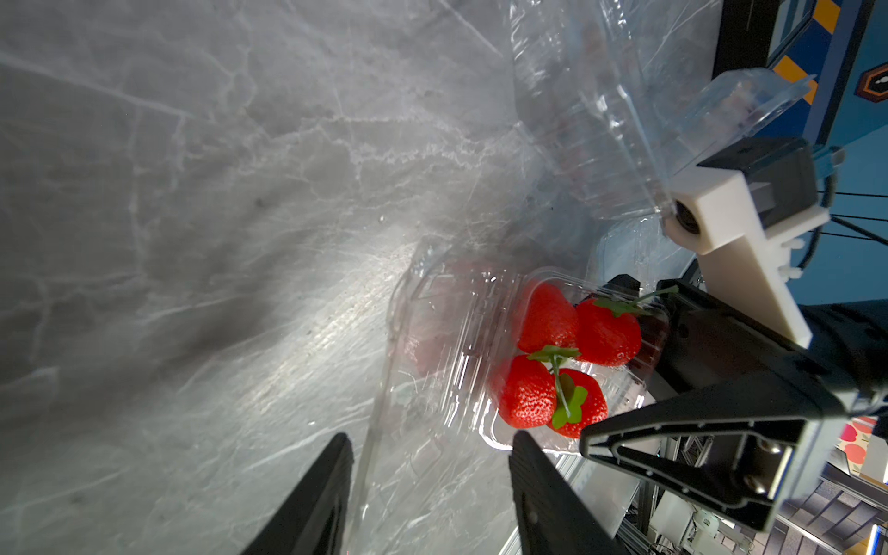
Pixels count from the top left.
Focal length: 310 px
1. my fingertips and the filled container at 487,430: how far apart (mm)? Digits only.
137
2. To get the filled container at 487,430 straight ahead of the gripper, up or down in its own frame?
down
